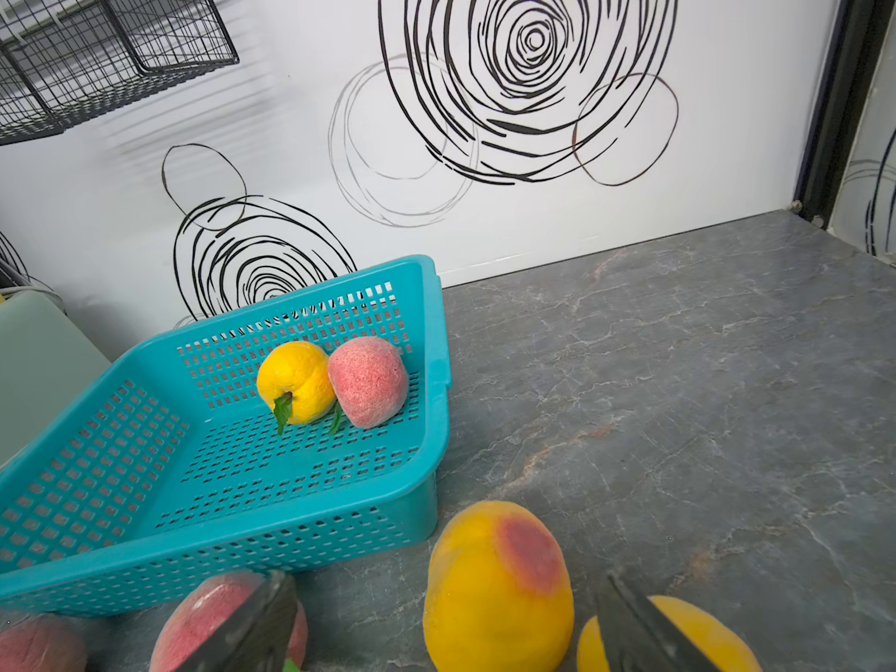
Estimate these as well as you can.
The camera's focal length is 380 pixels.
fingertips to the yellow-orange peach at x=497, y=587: 9 centimetres
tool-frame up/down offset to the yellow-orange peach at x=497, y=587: down 8 centimetres
